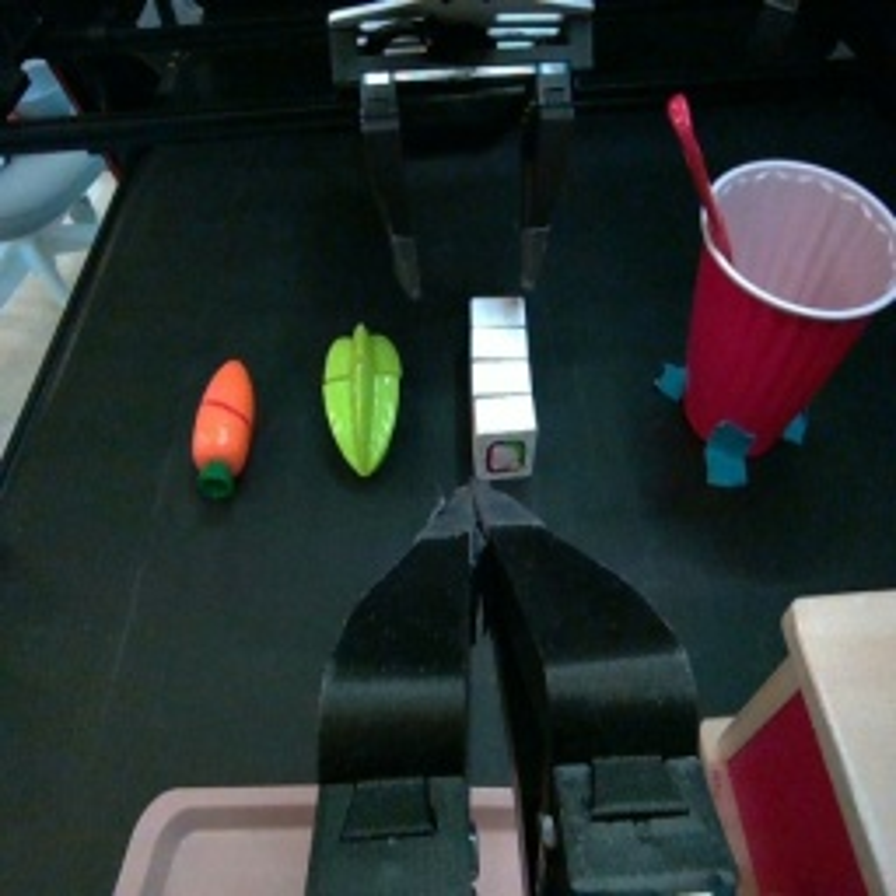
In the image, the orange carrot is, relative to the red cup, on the left.
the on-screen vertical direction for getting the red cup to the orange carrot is down
